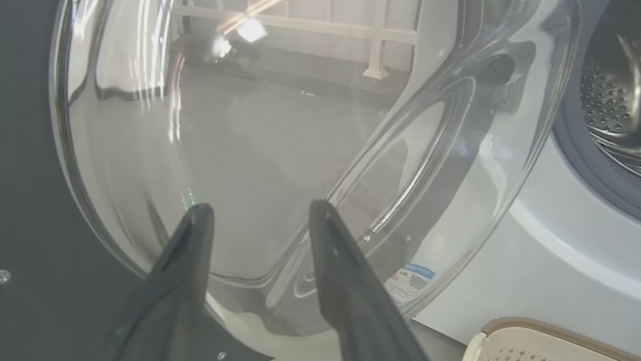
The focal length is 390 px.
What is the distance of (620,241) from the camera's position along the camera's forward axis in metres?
0.444

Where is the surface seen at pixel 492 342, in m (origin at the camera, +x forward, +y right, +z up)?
(0.553, 0.220, -0.209)

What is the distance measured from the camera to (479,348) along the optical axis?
555 mm

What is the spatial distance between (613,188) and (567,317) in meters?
0.175

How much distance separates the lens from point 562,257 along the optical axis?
48.0 cm

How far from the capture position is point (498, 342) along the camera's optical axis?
21.60 inches

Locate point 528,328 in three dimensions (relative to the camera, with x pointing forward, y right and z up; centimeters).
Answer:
(52.7, 25.3, -18.1)

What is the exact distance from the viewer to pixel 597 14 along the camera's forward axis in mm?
346

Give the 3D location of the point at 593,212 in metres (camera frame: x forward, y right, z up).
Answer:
(0.445, 0.283, -0.033)

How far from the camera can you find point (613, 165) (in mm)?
413

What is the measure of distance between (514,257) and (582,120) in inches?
7.30

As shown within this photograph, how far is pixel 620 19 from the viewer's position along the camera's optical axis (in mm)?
365

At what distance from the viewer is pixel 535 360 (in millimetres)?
536

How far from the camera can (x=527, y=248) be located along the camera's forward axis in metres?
0.496
